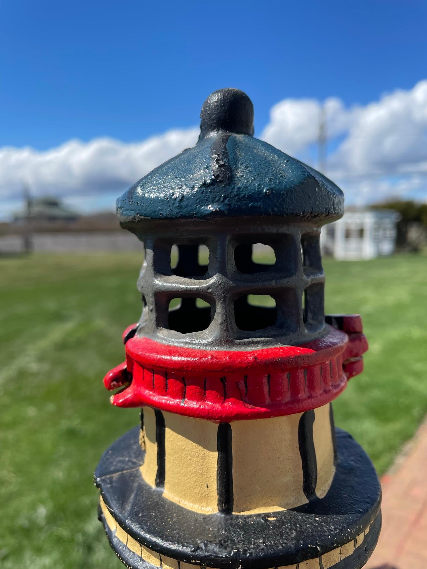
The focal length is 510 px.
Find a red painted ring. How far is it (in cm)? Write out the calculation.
Position in the image: (232, 377)
Edges: (104, 381), (345, 374)
Size in the image = sqrt((345 - 104)^2 + (381 - 374)^2) = 241 px
Actual size ≈ 10.6 cm
Distance = focal length * actual size / size in the image = 510 * 10.6 / 241 = 22.4 cm
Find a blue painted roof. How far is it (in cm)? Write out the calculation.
Position in the image: (231, 184)
Edges: (118, 199), (332, 182)
Size in the image = sqrt((332 - 118)^2 + (199 - 182)^2) = 215 px
Actual size ≈ 9.3 cm
Distance = focal length * actual size / size in the image = 510 * 9.3 / 215 = 22.1 cm
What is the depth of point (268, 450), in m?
0.236
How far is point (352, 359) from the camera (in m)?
0.282
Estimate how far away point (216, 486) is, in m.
0.235
